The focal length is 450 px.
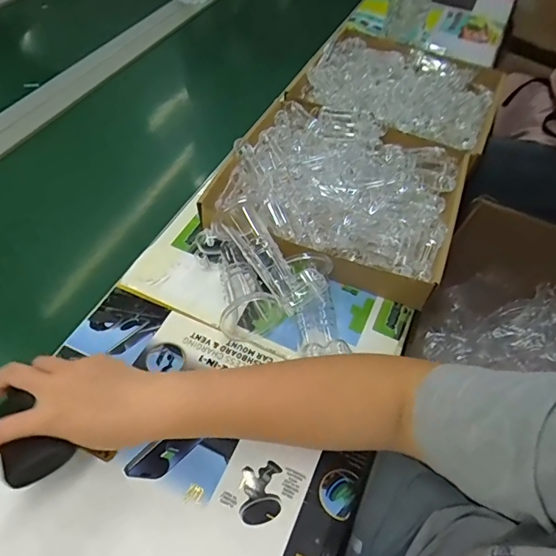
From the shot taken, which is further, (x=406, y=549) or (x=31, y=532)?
(x=406, y=549)

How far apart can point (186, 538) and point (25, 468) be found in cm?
14.5

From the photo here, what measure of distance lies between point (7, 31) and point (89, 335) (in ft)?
4.50

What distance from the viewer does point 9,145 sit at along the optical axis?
0.73 m

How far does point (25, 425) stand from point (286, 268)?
0.932 ft

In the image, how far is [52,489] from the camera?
402 mm

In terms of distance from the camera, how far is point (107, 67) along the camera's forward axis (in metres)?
0.94

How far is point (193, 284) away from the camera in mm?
553

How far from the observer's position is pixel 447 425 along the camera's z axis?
319 mm

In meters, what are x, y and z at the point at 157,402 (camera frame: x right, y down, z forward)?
(-0.102, 0.106, 0.381)

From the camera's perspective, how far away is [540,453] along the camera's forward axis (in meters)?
0.26

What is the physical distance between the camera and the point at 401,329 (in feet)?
1.75

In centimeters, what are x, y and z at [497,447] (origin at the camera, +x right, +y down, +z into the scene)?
(13.9, 10.8, 28.5)

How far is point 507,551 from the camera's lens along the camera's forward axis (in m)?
0.29

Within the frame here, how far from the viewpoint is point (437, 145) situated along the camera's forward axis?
0.68 m

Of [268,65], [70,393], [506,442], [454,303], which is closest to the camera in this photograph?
[506,442]

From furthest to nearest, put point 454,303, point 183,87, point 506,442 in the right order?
1. point 183,87
2. point 454,303
3. point 506,442

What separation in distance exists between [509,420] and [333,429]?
148 millimetres

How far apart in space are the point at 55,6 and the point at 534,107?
55.30 inches

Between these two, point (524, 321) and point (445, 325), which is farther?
point (445, 325)

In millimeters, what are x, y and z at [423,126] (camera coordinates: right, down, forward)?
(233, -243, 717)

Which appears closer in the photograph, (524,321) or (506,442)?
(506,442)

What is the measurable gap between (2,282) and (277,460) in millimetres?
781
